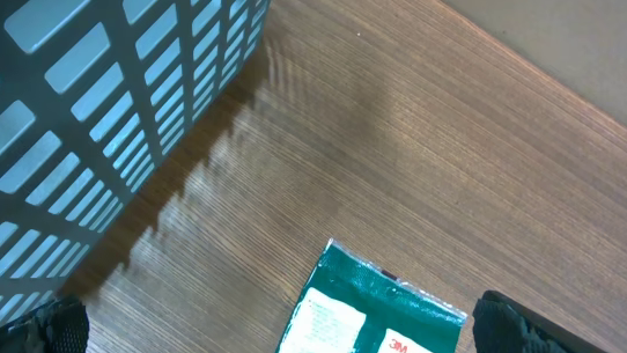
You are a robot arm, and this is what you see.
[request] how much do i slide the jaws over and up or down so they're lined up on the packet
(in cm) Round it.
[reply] 7 centimeters to the right, 17 centimeters down
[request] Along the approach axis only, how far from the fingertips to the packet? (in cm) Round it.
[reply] Approx. 15 centimeters
